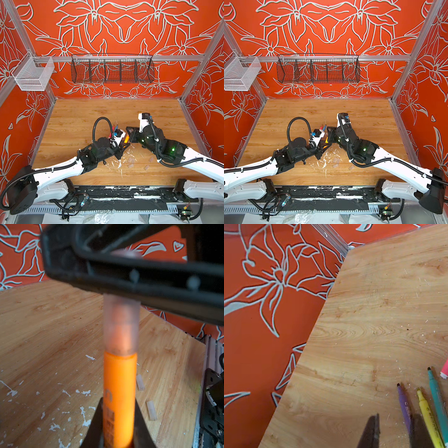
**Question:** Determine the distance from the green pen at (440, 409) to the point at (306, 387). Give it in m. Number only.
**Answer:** 0.397

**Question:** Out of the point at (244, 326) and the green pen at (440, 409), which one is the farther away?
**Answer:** point at (244, 326)

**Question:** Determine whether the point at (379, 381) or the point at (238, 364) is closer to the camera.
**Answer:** point at (379, 381)

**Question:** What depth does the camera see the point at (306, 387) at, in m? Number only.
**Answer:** 0.645

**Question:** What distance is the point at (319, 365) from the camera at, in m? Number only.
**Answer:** 0.644

